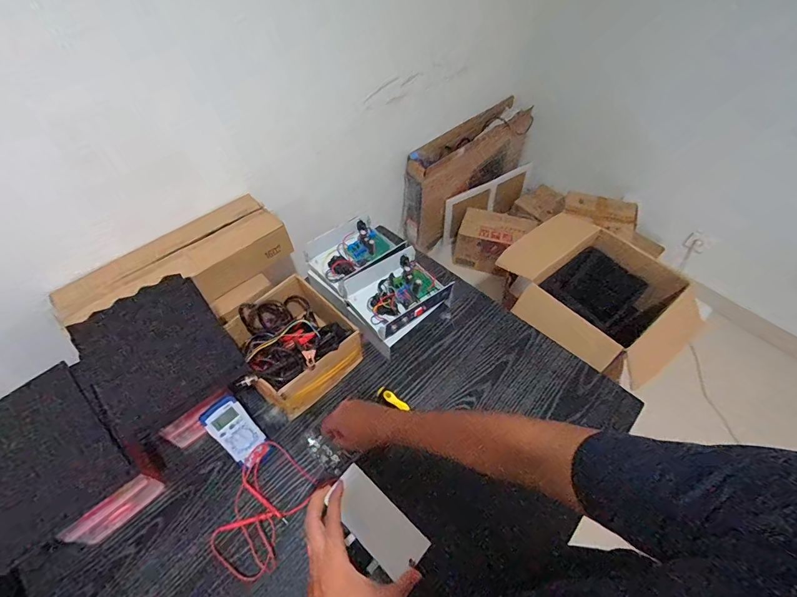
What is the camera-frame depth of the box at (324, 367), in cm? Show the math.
Opposite edges: (256, 300), (333, 388)
Physical size parallel to the image plane: about 24.3 cm
Apparent size = sqrt((333 - 256)^2 + (388 - 300)^2) = 117 px
Focal length: about 380 px
Depth = focal length * physical size / apparent size = 380 * 24.3 / 117 = 78.9 cm
